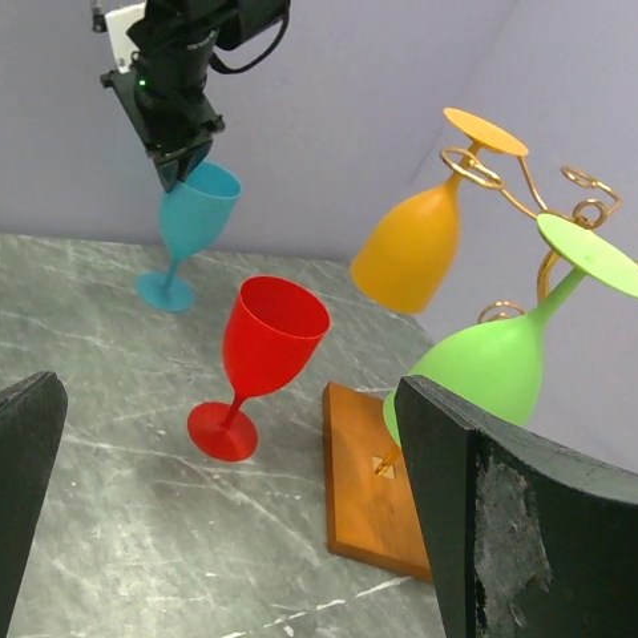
- For my lab report, what is the width of the red disc at (226, 444)?
Options: 2.8 inches | 1.4 inches | 5.6 inches
- 2.8 inches
- The red disc at (226, 444) — depth?
Options: 22.3 inches | 39.4 inches
- 22.3 inches
